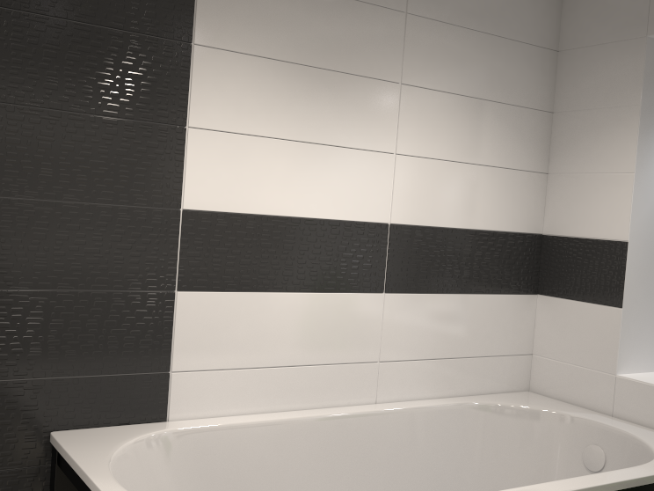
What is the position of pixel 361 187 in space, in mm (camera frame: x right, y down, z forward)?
(135, -225, 3048)

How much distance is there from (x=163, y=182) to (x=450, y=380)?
155cm

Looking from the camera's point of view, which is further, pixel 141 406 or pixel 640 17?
pixel 640 17

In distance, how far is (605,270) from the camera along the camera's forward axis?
11.0ft

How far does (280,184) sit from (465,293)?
3.40 ft

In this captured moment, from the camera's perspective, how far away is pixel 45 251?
2.40 m

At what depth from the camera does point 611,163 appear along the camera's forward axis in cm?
334

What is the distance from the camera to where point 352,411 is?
9.87 feet

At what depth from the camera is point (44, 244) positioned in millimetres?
2399

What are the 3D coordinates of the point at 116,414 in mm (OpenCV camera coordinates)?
(-699, 559, 2570)

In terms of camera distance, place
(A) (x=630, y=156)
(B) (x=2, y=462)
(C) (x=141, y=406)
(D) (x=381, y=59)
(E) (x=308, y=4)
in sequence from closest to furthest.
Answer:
(B) (x=2, y=462) < (C) (x=141, y=406) < (E) (x=308, y=4) < (D) (x=381, y=59) < (A) (x=630, y=156)

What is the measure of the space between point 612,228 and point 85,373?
2199 millimetres

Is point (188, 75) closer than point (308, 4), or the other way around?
point (188, 75)

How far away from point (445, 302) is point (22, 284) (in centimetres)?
173

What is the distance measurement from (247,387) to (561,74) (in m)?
2.02

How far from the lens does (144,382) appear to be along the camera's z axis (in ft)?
8.58

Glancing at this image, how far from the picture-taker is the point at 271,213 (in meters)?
2.83

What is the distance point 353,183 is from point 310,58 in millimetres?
501

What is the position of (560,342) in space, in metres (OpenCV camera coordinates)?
(1.04, 0.44, 3.52)

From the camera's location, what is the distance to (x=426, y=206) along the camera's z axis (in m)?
3.24

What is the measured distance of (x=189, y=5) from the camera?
8.53ft

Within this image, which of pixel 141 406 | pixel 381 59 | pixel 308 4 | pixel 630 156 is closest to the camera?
pixel 141 406

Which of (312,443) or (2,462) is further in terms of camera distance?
(312,443)
